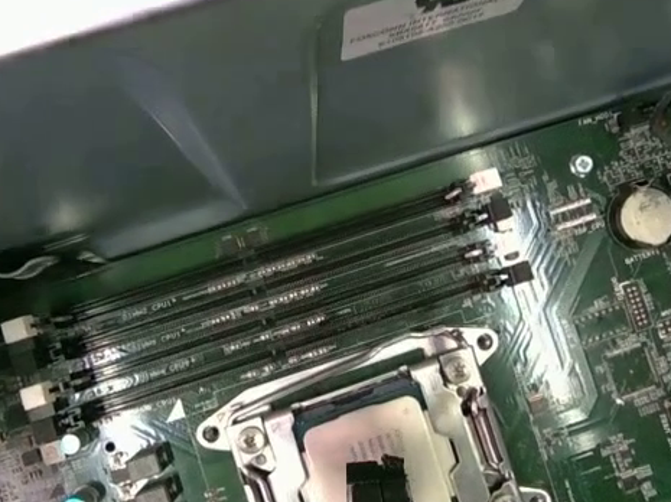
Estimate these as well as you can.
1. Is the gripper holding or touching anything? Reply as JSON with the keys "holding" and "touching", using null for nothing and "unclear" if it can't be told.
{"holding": null, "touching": "unclear"}
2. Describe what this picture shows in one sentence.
It is a close view of a green computer circuit board in a grey metal case, with a row of long dark memory slots above a processor in a metal socket frame and a round coin-like battery at the right.
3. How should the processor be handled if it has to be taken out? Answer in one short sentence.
Release the metal retention frame first, then lift the processor straight up by its edges.
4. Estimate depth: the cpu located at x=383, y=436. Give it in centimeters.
17.8 centimeters
